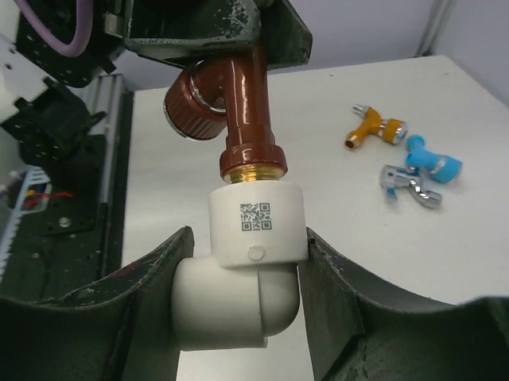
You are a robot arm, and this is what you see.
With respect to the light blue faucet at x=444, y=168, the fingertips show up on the left side of the frame.
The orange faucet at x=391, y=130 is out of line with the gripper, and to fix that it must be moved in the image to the left.
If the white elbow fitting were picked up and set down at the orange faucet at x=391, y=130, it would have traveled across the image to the right.
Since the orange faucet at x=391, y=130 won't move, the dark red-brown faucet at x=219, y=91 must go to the right in the image to meet it.
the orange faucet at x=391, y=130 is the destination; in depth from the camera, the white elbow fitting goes farther
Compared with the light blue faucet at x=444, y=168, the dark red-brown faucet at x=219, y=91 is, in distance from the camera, closer.
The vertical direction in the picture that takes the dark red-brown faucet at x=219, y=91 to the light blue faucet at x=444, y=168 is down.
